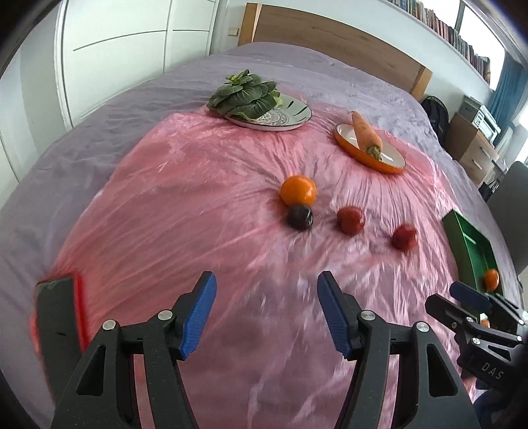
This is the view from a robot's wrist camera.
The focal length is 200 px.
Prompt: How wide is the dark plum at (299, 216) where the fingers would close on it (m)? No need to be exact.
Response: 0.03 m.

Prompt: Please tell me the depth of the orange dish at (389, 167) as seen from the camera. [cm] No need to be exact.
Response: 31 cm.

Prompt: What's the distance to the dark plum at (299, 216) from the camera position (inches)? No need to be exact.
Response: 8 in.

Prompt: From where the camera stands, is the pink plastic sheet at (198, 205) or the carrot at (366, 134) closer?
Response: The pink plastic sheet.

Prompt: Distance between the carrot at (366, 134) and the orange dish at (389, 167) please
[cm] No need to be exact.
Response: 8 cm.

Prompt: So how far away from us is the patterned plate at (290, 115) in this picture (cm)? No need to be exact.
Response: 39 cm.

